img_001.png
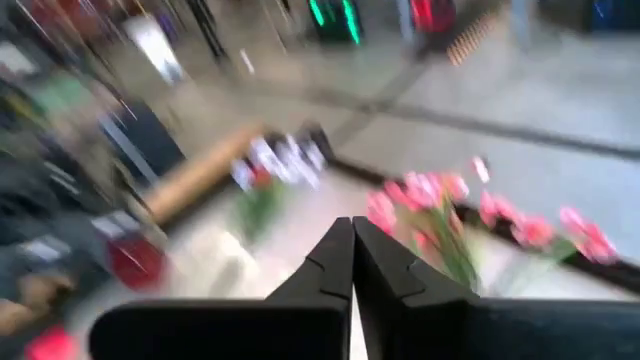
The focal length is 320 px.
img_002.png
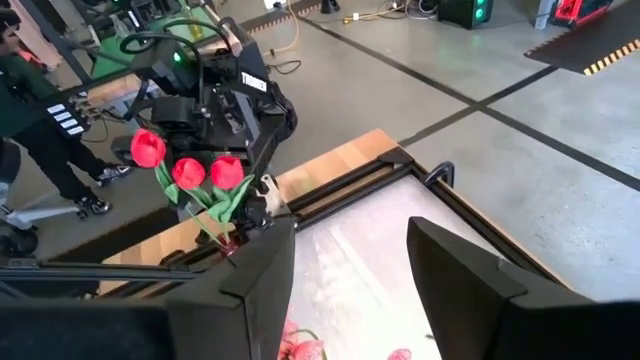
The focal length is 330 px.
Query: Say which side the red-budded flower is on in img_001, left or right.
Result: Right
